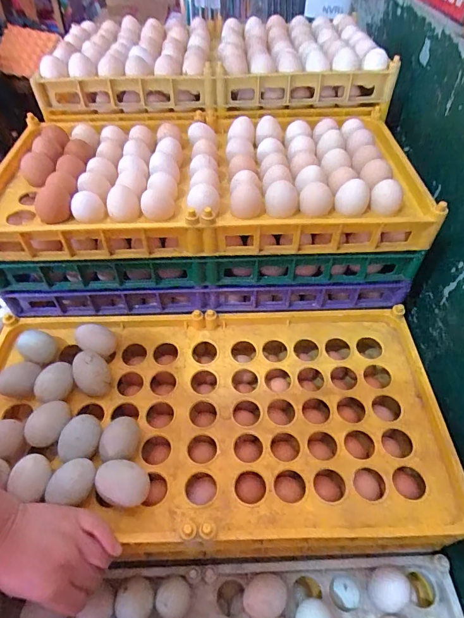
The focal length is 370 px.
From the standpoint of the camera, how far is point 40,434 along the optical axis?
1.432 ft

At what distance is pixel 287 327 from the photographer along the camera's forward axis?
1.864ft

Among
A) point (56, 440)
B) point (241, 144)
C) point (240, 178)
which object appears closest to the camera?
point (56, 440)

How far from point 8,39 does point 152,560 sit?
2.233m

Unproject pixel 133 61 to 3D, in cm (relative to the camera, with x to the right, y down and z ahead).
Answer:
(-15.8, -39.7, 59.7)

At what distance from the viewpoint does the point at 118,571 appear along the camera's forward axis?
1.476ft

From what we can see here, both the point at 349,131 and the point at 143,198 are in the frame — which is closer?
the point at 143,198

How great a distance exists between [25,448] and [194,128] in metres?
0.511

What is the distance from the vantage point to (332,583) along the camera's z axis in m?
0.462

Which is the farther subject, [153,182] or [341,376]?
[341,376]

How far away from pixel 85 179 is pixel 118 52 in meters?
0.283

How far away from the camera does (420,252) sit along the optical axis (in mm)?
484

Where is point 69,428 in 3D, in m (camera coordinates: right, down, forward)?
(-0.189, 0.139, 0.435)

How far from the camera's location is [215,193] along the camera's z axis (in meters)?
0.473

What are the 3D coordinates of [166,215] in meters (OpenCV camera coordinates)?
(-0.083, -0.118, 0.470)

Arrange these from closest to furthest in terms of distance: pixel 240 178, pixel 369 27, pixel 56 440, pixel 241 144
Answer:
pixel 56 440 < pixel 240 178 < pixel 241 144 < pixel 369 27

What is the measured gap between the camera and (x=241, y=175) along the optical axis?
490 mm

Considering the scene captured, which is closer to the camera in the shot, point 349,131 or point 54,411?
point 54,411

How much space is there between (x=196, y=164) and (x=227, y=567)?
52.9 cm

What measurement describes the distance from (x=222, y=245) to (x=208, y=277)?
6.7 cm

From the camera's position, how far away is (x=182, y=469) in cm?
44.2

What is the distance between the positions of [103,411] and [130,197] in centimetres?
28.3

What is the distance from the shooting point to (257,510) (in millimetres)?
413
